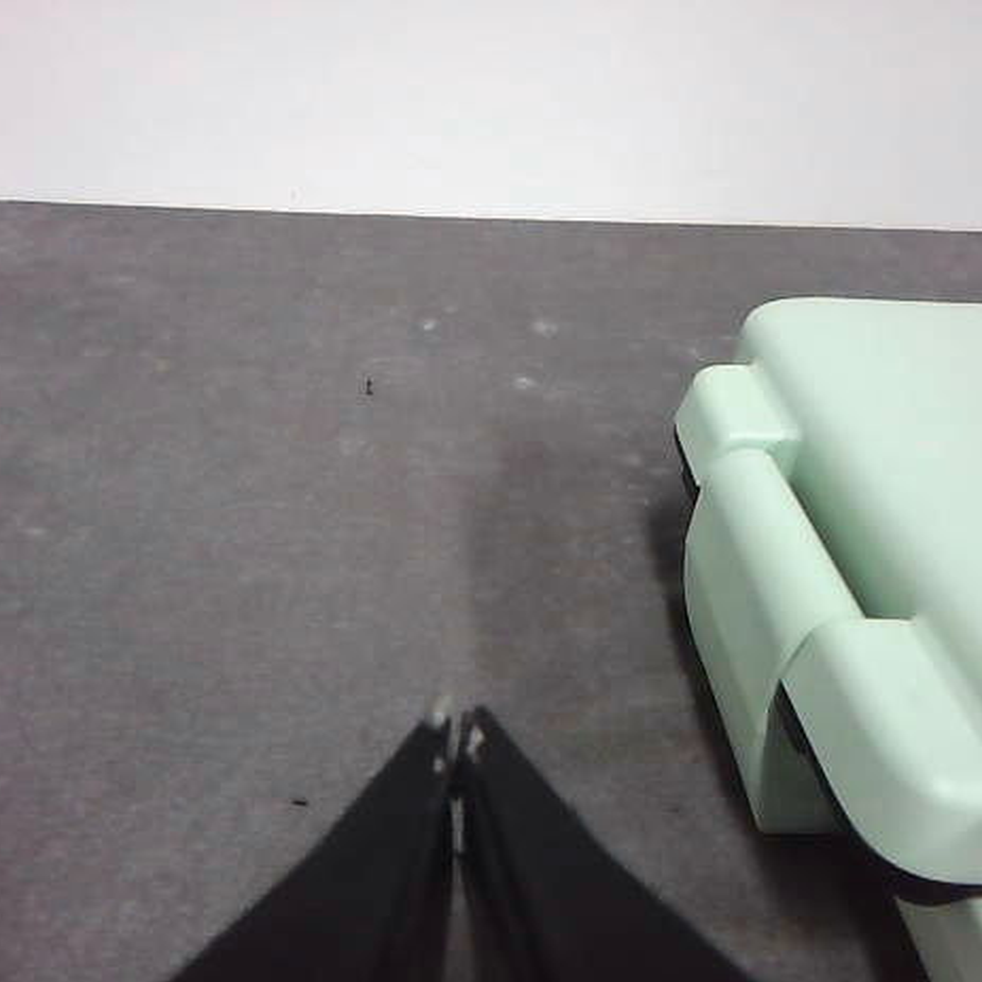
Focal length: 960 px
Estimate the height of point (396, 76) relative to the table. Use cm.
9.0 centimeters
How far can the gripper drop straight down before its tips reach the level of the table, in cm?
11.4 centimeters
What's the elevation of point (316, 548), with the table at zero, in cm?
0.0 centimeters
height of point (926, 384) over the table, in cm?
8.8 centimeters
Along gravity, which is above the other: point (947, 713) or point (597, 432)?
point (947, 713)
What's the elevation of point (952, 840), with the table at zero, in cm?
7.0 centimeters
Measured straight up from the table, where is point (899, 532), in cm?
8.5 centimeters
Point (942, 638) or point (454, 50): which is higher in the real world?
point (454, 50)
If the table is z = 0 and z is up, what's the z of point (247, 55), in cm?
9.9 centimeters
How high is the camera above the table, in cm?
20.7 centimeters
